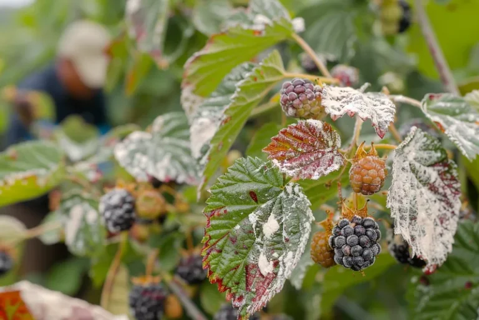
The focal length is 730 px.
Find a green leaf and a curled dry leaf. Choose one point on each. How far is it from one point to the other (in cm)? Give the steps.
Green leaf: pixel (254, 232), depth ≈ 29.5 cm
Curled dry leaf: pixel (425, 197), depth ≈ 30.9 cm
Offset in the image plane ≈ 7.4 cm
Depth offset = 30.9 - 29.5 = 1.4 cm
Distance = √(offset in the image plane² + depth offset²) = √(7.4² + 1.4²) = 7.5 cm
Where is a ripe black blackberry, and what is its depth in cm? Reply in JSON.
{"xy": [355, 242], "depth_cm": 28.5}
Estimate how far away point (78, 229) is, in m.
0.43
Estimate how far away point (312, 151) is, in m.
0.29
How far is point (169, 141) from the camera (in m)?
0.42
